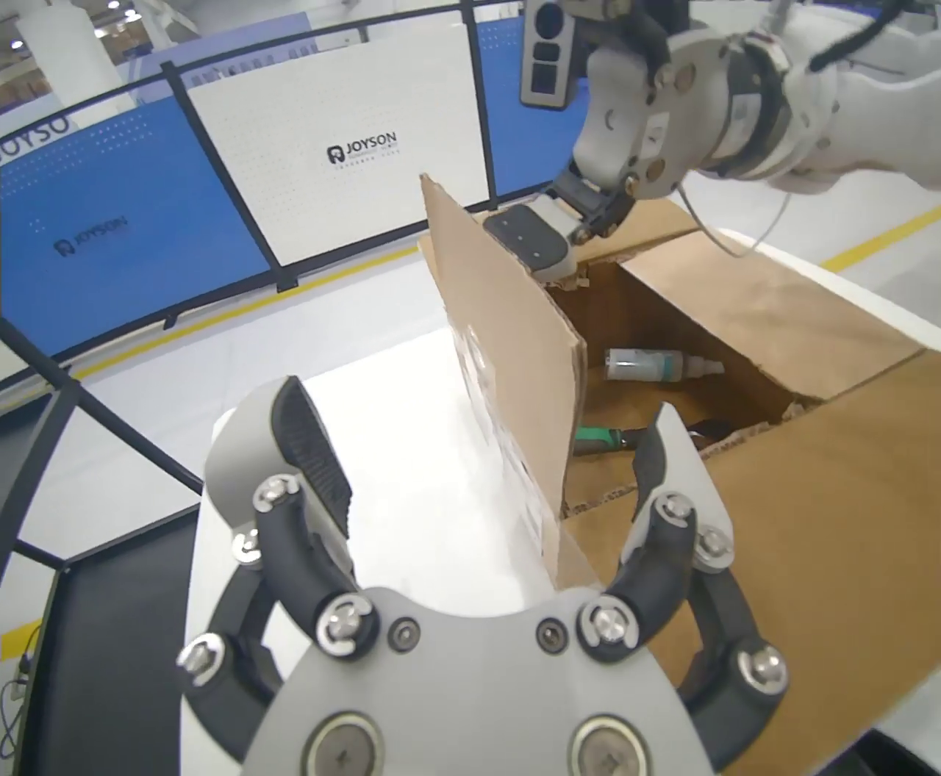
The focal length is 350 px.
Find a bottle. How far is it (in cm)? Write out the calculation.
Location: (622, 362)
Opposite edges: (606, 363), (723, 369)
Size in pixels = √((723 − 606)² + (369 − 363)²) = 117 px
Actual size ≈ 13.0 cm
Depth = focal length × actual size / size in pixels = 350 × 13.0 / 117 = 38.9 cm
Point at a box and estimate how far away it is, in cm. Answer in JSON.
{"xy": [825, 478], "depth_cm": 16.3}
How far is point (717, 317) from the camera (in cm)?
28.4
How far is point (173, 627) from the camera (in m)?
0.555
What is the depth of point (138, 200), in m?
1.658
